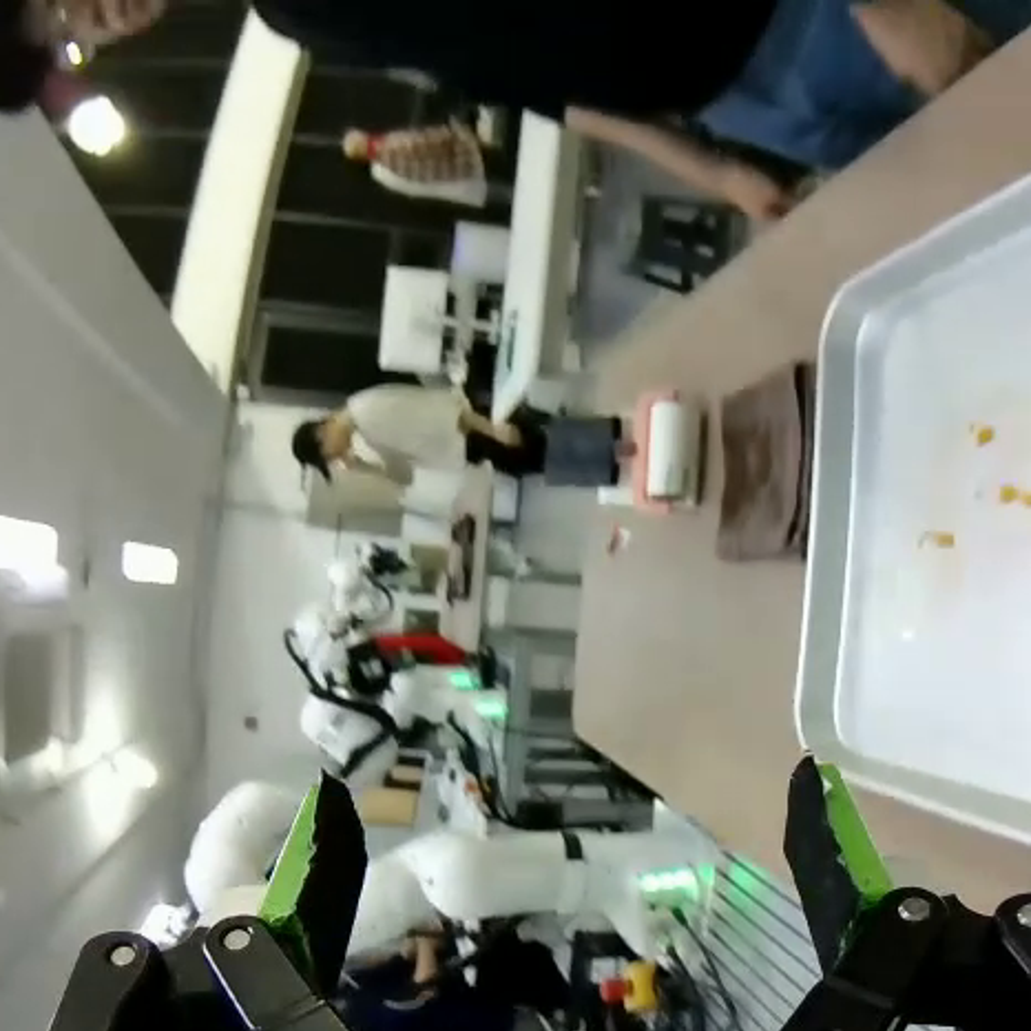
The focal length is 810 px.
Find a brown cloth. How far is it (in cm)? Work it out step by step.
Location: (768, 419)
Endpoints: (764, 559), (767, 377)
Apparent span = √((767 - 764)² + (559 - 377)²) = 182 px
Physical span ≈ 16.8 cm
Distance = focal length × physical span / apparent span = 810 × 16.8 / 182 = 74.8 cm
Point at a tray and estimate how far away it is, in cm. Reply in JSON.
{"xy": [974, 507], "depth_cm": 44.1}
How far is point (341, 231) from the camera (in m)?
6.248
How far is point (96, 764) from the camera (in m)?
3.542
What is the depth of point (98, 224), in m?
3.088
